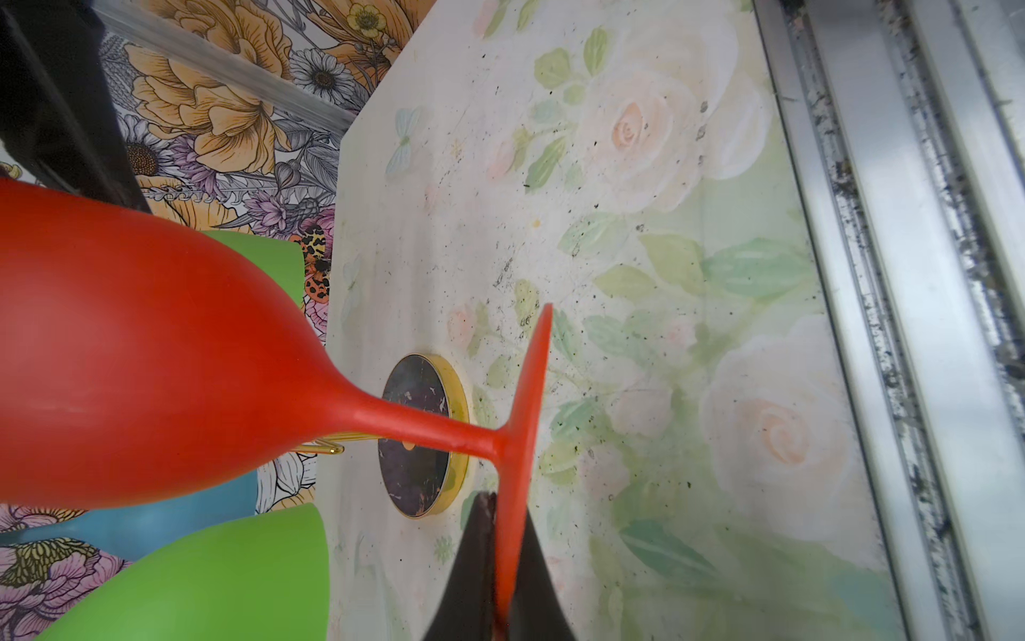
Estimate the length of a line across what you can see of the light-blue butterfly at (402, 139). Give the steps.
Real span ≈ 9.0 cm
Opposite edges: (397, 172), (408, 109)
Span in pixels = √((408 - 397)² + (172 - 109)²) = 64 px
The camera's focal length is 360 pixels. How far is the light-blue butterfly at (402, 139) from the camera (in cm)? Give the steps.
Depth = focal length · real span / span in pixels = 360 · 9.0 / 64 = 50.6 cm
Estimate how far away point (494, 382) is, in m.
0.32
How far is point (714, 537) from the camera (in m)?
0.19
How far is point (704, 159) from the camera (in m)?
0.21
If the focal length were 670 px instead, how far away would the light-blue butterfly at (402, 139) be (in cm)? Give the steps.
Depth = focal length · real span / span in pixels = 670 · 9.0 / 64 = 94.2 cm
